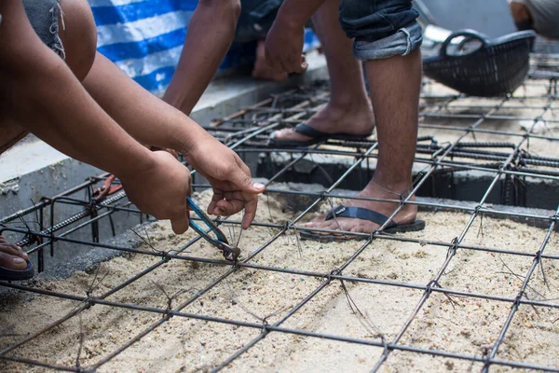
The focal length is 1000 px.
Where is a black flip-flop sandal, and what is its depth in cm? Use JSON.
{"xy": [364, 216], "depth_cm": 198.7}
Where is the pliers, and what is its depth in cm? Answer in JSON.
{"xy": [213, 229], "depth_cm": 178.1}
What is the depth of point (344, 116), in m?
2.367
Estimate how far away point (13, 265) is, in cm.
176.7
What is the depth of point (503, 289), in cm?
176.9
